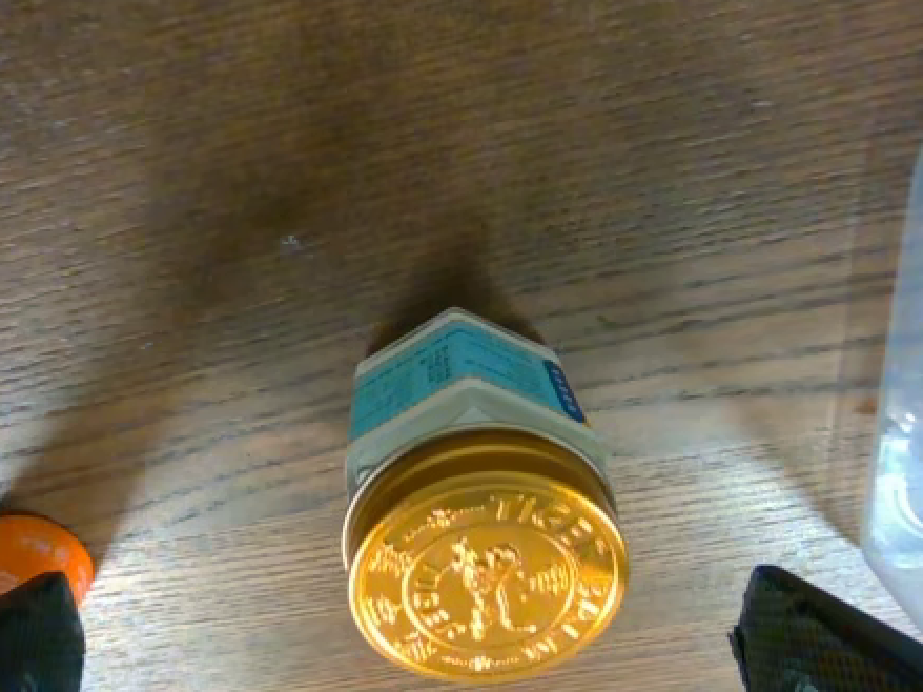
Verify: width of the container seen at (486, 562) > 1 in? Write 1 for yes and 0 for no.

1

